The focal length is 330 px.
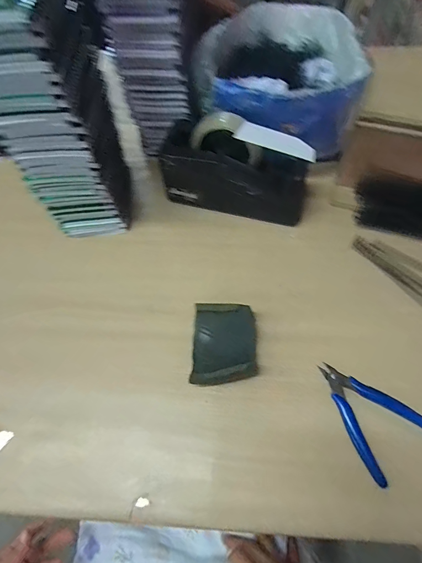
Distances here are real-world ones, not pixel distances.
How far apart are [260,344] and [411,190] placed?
0.993ft

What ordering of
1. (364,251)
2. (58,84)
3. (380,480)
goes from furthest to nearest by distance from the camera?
(364,251) → (380,480) → (58,84)

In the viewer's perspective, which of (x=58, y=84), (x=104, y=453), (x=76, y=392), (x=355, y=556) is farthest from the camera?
(x=355, y=556)

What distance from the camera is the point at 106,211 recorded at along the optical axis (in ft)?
1.499

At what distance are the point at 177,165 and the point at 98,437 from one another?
1.153ft

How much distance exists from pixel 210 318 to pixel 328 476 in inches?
7.82

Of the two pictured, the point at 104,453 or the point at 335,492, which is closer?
the point at 335,492

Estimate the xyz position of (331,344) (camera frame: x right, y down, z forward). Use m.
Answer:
(0.144, 0.076, 0.393)

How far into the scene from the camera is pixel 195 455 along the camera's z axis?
345 millimetres

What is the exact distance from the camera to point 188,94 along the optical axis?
446mm

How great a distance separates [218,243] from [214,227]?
0.088ft

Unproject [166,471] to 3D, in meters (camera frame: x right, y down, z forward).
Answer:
(-0.046, 0.196, 0.338)

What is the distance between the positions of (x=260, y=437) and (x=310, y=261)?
233 millimetres

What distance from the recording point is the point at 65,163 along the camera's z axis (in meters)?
0.374

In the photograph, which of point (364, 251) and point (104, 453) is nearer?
point (104, 453)

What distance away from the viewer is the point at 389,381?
1.196 feet

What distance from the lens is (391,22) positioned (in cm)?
124.9

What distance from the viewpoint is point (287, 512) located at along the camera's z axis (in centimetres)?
31.4

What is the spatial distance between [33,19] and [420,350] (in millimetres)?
485

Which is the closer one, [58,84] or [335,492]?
[58,84]

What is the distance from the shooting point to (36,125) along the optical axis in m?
0.320

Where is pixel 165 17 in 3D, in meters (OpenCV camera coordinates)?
(-0.050, -0.295, 0.366)

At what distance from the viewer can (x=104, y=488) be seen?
333mm
